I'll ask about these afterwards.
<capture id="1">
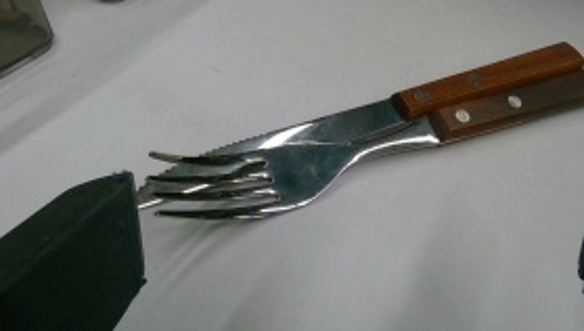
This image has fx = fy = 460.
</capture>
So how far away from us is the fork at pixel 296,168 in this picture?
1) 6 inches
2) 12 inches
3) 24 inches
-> 1
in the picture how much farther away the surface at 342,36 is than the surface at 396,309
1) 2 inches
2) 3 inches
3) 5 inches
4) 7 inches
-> 2
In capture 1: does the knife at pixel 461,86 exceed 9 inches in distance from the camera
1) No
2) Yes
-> 1
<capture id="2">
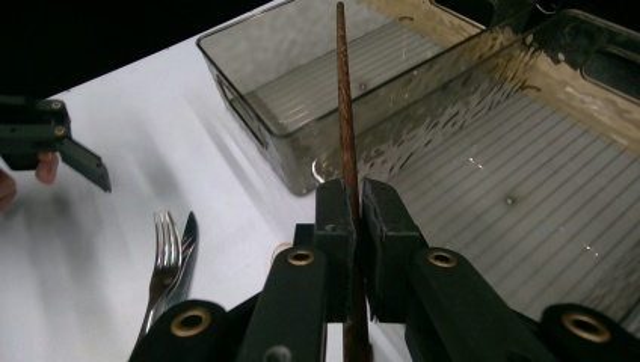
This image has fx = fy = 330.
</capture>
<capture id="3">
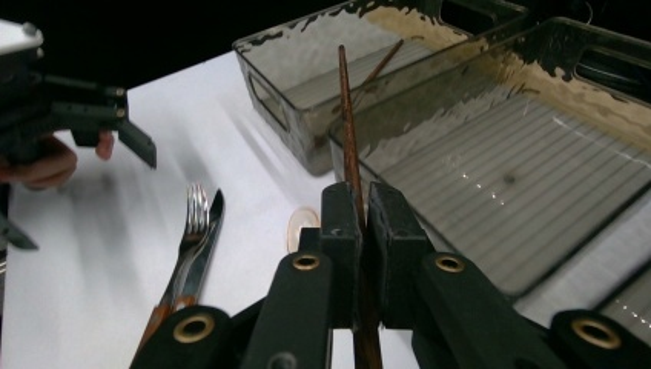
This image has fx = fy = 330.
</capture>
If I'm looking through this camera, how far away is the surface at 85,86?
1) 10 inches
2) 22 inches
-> 1
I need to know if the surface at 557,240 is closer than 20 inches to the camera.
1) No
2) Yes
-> 2
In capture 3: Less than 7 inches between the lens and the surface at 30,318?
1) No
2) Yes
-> 1
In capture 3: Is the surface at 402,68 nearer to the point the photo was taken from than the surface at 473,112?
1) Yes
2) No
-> 1
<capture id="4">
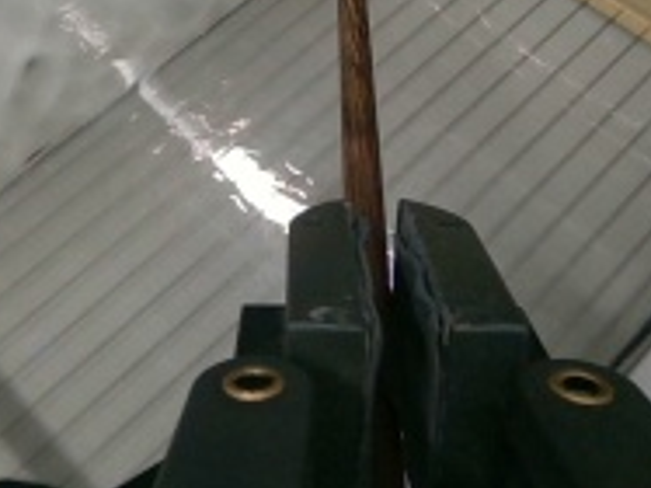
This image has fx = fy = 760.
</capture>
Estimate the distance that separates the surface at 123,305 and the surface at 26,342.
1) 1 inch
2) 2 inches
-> 1
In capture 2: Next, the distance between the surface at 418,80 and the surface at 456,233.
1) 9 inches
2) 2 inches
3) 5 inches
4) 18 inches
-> 3
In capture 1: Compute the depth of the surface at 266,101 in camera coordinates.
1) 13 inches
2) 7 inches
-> 2
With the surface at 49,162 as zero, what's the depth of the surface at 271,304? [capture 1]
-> -1 inch
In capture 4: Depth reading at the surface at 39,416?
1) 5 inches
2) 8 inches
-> 2
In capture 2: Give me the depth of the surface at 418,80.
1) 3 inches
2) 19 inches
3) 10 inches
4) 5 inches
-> 3
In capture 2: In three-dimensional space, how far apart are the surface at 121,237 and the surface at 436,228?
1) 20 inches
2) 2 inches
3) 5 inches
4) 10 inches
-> 4
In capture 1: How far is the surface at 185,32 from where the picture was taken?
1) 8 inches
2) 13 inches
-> 1
